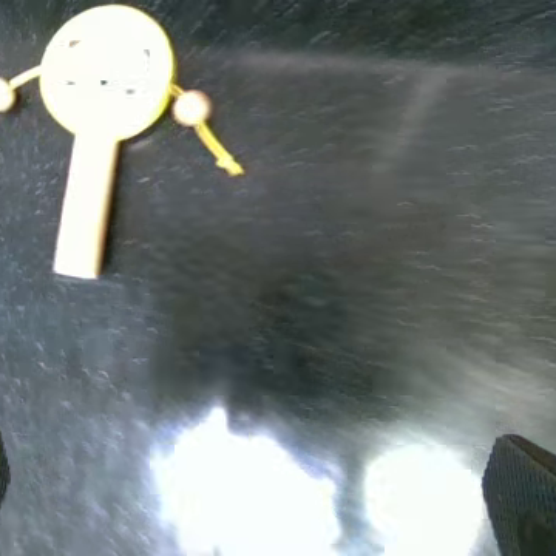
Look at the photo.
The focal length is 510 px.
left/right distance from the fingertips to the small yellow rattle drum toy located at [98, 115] Left by 5.7cm
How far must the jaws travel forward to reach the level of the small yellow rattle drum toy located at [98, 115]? Approx. 11.8cm
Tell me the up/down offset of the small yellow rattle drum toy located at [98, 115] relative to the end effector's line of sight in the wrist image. Up by 4.0cm
